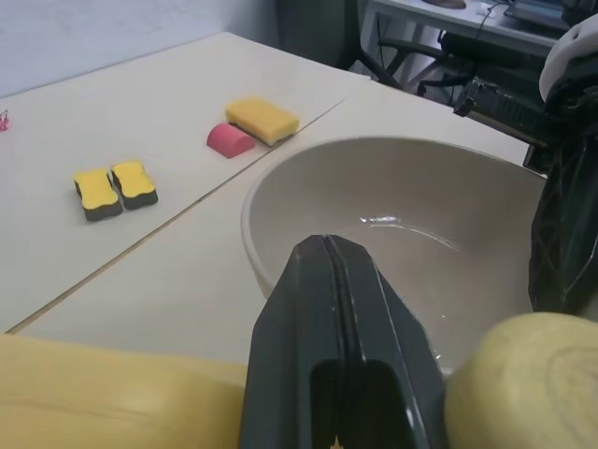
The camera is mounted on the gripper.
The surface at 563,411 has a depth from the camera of 5.7 centimeters.
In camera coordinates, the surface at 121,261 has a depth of 32.4 centimeters.
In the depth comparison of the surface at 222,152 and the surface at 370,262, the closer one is the surface at 370,262.
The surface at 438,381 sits 6.4 centimeters from the camera.
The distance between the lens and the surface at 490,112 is 17.4 centimeters.
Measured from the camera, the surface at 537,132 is 17.0 centimeters away.
